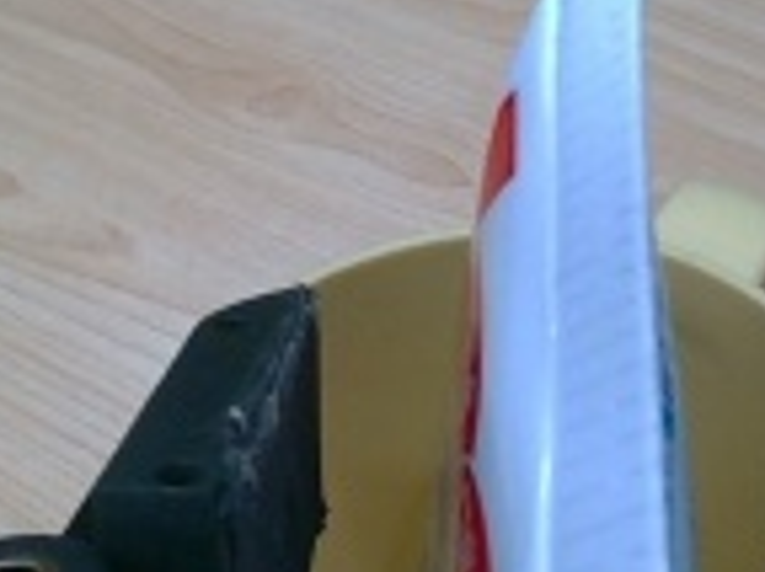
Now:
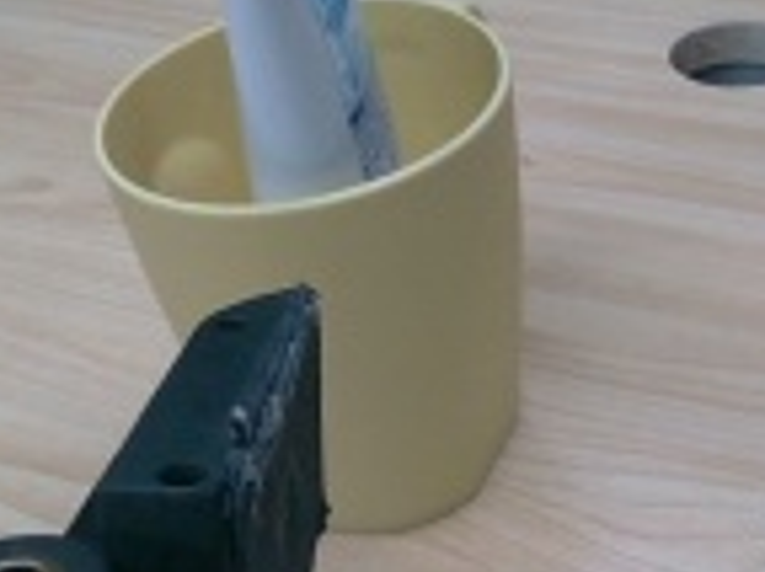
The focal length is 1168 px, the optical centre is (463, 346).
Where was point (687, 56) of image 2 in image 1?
out of view
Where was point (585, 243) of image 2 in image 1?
out of view
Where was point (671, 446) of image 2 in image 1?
out of view
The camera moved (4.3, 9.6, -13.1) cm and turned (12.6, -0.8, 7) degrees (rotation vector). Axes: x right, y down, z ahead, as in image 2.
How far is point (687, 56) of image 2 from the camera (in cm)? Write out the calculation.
Same point in image 1: out of view, so can't triangulate
Depth ≈ 44.8 cm
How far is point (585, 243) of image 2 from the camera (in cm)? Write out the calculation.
Same point in image 1: out of view, so can't triangulate
Depth ≈ 35.5 cm
